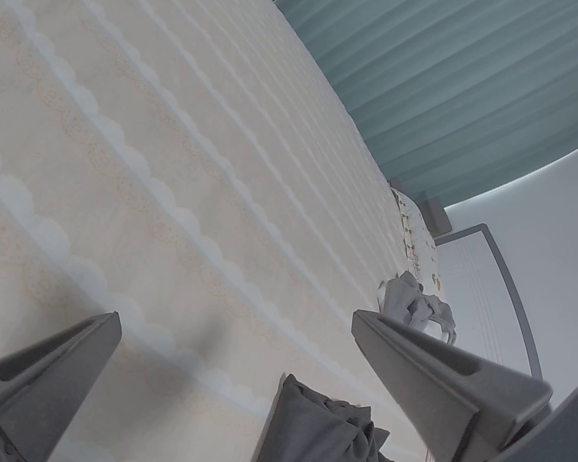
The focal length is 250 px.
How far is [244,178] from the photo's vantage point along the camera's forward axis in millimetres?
249

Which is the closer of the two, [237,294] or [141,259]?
[141,259]

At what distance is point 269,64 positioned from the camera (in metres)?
0.440

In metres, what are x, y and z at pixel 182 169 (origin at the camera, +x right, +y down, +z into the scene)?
(-0.083, -0.048, 0.181)

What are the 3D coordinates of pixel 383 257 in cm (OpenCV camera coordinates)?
(25.6, 7.5, 68.5)

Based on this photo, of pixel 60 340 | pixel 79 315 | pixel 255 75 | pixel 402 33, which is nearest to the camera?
pixel 60 340

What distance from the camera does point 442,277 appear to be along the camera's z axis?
1.326 metres

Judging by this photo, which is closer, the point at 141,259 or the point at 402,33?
the point at 141,259

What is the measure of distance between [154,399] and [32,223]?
11.8cm

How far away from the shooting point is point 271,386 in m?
0.204

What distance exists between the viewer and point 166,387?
128 millimetres

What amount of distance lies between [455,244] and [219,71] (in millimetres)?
1602

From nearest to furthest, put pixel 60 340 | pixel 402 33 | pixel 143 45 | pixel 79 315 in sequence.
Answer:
pixel 60 340 → pixel 79 315 → pixel 143 45 → pixel 402 33

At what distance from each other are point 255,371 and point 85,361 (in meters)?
0.153

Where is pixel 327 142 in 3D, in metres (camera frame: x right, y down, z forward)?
(0.096, -0.205, 0.580)

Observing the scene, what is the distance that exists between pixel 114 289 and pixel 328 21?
5.144ft

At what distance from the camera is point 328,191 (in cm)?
45.8

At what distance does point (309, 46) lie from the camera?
47.85 inches

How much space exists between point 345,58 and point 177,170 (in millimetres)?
1457

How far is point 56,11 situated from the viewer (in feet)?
0.309

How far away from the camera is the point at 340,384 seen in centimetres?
30.6

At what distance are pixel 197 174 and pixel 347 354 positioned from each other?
308 millimetres

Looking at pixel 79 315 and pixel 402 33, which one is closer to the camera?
pixel 79 315
